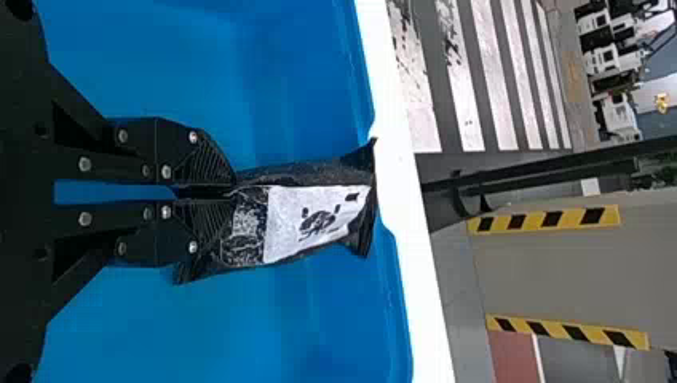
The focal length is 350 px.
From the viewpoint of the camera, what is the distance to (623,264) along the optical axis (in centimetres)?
169.6

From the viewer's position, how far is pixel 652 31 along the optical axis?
550.9 centimetres

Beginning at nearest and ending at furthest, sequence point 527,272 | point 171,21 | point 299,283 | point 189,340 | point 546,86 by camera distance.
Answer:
1. point 189,340
2. point 171,21
3. point 299,283
4. point 527,272
5. point 546,86

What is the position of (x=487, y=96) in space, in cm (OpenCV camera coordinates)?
(120.4, -78.1, 287.7)

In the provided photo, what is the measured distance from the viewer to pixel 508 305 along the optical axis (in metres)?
2.082

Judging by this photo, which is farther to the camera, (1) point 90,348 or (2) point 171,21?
(2) point 171,21

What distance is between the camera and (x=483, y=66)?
292.7cm

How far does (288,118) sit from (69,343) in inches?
7.99

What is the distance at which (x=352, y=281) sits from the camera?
266 millimetres

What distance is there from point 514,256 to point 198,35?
2173mm

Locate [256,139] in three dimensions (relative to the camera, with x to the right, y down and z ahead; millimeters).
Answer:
(-68, -40, 273)

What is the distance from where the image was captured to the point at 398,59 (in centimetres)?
191.4

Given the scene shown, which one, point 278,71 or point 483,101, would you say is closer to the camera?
point 278,71

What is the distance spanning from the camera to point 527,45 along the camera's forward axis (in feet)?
13.827

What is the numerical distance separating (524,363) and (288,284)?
9.039 ft

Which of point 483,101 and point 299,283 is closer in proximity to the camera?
point 299,283

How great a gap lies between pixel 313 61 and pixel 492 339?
2400mm

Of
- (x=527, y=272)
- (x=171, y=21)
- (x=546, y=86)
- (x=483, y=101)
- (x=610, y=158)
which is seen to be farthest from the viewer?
(x=546, y=86)

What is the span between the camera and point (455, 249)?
2053 mm

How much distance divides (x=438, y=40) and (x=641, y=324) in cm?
197.1

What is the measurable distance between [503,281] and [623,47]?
19.709 feet

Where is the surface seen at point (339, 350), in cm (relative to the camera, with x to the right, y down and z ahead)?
(-0.3, 12.7, 27.3)

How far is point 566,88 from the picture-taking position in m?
5.419
